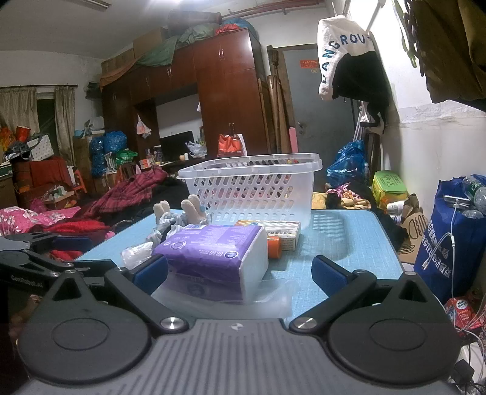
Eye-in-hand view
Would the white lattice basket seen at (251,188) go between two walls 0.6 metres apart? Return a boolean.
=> True
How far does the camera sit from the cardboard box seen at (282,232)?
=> ~37.1 centimetres.
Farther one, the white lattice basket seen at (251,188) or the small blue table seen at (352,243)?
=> The white lattice basket.
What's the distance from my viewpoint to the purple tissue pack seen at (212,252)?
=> ~22.1 centimetres.
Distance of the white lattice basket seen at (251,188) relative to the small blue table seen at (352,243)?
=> ~20.3 centimetres.
